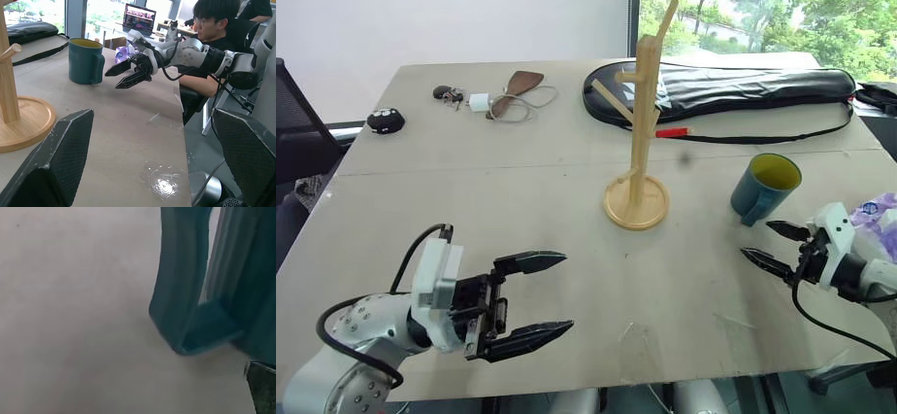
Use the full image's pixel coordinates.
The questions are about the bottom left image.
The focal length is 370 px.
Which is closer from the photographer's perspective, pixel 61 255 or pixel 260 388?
pixel 260 388

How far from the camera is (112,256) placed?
16.9 centimetres

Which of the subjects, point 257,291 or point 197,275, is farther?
point 257,291

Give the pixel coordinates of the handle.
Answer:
(190, 278)

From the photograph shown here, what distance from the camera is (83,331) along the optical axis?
0.144 m

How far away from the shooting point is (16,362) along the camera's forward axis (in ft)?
0.442

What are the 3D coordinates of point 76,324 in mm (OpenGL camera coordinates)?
(-25, -6, -146)

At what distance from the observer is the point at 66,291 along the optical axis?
15.7 cm

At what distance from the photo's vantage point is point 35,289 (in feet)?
0.515

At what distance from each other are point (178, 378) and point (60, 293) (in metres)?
0.061

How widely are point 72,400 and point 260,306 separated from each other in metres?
0.067

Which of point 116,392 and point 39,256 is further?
point 39,256

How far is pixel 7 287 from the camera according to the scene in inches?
6.22

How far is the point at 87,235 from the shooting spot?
0.583 ft

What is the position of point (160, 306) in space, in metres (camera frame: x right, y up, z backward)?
(0.006, 0.001, -0.113)

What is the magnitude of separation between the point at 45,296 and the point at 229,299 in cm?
7.4

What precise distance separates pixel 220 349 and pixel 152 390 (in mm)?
30

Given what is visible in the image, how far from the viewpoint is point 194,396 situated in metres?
0.128
